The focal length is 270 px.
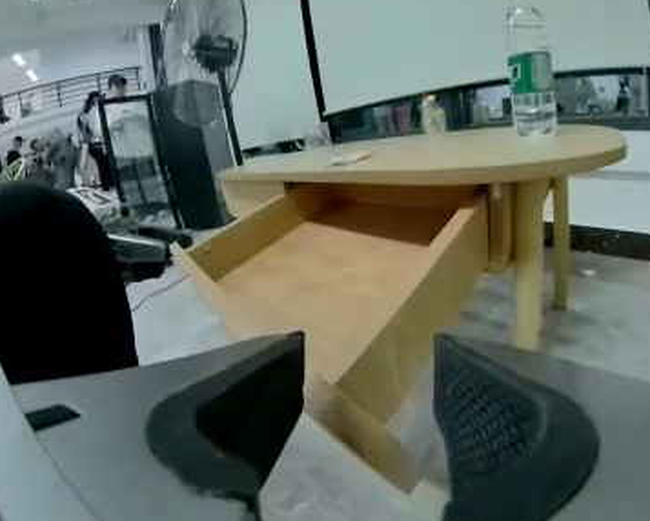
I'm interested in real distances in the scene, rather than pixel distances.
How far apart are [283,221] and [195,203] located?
1757 millimetres

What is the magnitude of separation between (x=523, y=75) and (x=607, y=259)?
79.6cm

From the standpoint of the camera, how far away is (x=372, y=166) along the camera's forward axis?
30.1 cm

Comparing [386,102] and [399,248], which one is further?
[386,102]

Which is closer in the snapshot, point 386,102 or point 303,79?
point 386,102

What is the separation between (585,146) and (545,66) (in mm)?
145

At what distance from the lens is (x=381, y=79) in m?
1.209

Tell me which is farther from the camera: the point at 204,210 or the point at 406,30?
the point at 204,210

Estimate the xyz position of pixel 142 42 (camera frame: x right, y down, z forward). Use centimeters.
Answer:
(-462.2, -484.8, 482.6)

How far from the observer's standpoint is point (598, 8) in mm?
384

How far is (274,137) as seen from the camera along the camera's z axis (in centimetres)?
227.9

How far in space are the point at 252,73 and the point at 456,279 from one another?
270.1 centimetres

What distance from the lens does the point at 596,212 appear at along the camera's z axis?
614 millimetres

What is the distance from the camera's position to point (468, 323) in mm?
671

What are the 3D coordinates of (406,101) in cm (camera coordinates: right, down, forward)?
(39.5, -78.9, 117.4)

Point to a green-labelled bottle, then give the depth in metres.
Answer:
(527, 68), 0.241 metres

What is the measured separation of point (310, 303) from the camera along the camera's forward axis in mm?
314

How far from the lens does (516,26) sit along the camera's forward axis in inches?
8.91
